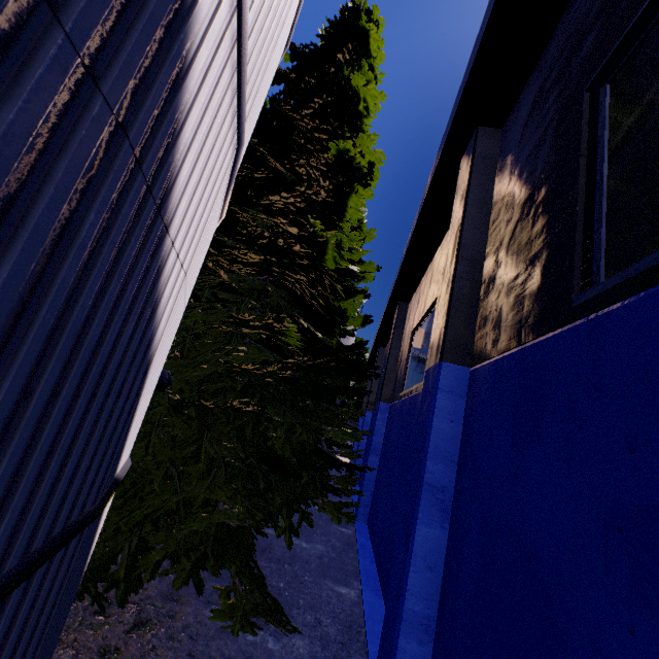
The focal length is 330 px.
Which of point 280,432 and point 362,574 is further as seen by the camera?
point 362,574

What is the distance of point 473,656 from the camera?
336cm

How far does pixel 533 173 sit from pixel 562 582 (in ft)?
15.4

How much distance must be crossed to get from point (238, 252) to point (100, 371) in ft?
17.9

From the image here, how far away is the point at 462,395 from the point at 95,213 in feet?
17.3

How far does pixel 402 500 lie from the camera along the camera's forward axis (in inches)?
320

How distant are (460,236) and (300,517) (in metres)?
6.29

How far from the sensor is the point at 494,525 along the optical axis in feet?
11.5

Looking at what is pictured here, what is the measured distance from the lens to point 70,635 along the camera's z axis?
15.3 feet

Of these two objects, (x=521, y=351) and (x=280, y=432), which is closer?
(x=521, y=351)

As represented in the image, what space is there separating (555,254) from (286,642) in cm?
722

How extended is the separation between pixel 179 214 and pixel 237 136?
4.15ft

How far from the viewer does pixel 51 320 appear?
3.65ft

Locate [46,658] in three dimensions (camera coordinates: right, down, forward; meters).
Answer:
(-2.22, 2.59, 2.59)

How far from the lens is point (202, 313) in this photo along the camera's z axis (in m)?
7.84

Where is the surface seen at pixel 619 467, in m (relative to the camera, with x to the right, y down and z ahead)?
(1.87, 0.89, 2.13)

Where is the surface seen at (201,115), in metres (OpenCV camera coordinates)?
(-0.73, -1.21, 1.87)

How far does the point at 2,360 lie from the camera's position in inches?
37.6

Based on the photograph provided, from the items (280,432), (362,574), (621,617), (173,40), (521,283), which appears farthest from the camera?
(362,574)

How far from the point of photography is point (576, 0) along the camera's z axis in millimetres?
4449

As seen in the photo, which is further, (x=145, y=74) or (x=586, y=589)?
(x=586, y=589)

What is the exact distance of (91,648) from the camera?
4.55 meters

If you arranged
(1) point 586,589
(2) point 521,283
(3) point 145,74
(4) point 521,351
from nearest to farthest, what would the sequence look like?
1. (3) point 145,74
2. (1) point 586,589
3. (4) point 521,351
4. (2) point 521,283
